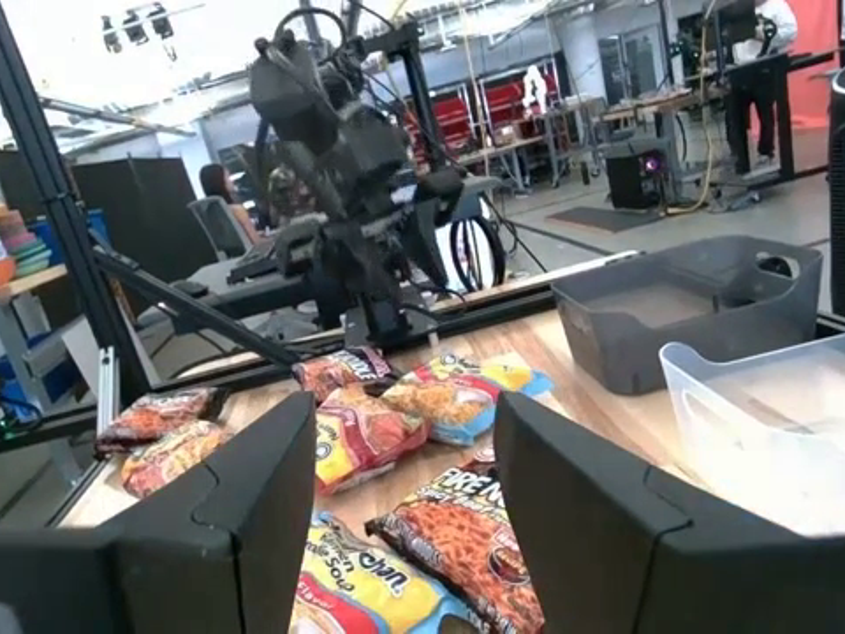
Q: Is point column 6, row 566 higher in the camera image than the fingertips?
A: no
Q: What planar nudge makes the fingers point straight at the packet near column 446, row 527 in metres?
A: 0.043 m to the right; 0.172 m down
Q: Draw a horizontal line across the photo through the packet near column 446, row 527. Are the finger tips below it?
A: no
